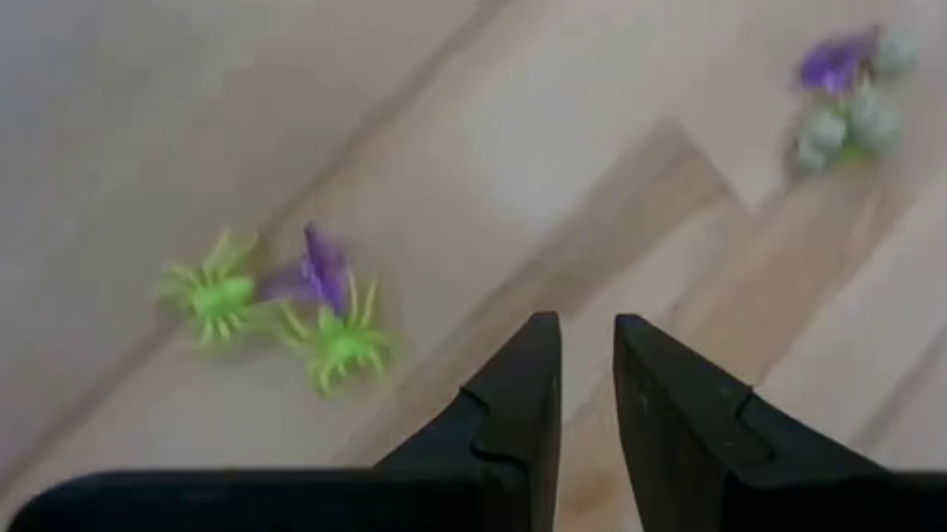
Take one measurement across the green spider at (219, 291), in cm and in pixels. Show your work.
True size ≈ 2.0 cm
Edge pixels: (204, 263), (241, 333)
Size in pixels = √((241 − 204)² + (333 − 263)²) = 79 px
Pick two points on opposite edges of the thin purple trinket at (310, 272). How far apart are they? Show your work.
True size ≈ 1.8 cm
Edge pixels: (304, 299), (319, 234)
Size in pixels = √((319 − 304)² + (299 − 234)²) = 67 px
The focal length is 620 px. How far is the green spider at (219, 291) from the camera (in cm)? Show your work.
Depth = focal length × true size / size in pixels = 620 × 2.0 / 79 = 15.7 cm
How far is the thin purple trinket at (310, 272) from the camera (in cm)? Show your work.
Depth = focal length × true size / size in pixels = 620 × 1.8 / 67 = 16.7 cm
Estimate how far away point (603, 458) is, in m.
0.189
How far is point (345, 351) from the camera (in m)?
0.166
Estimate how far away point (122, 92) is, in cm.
14.7
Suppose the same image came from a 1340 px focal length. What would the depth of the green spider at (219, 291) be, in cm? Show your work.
Depth = focal length × true size / size in pixels = 1340 × 2.0 / 79 = 33.9 cm
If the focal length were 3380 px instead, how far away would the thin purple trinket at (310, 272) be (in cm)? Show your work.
Depth = focal length × true size / size in pixels = 3380 × 1.8 / 67 = 90.8 cm
